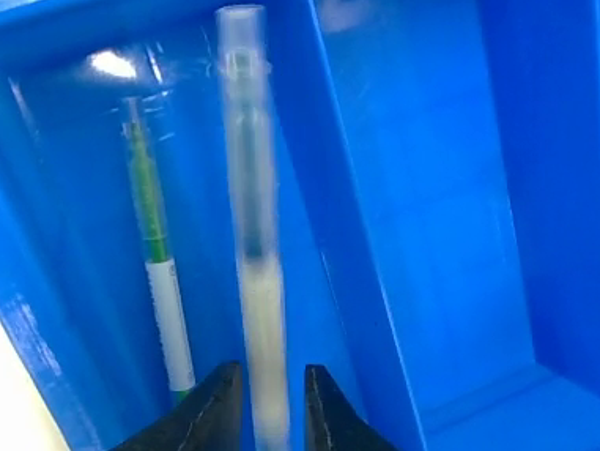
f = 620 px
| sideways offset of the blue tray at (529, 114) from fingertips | right by 3.5 in |
